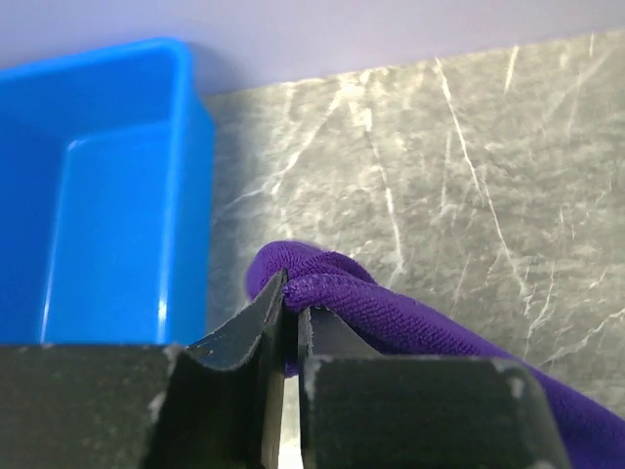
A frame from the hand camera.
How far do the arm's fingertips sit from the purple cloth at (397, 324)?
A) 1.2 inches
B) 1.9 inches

B

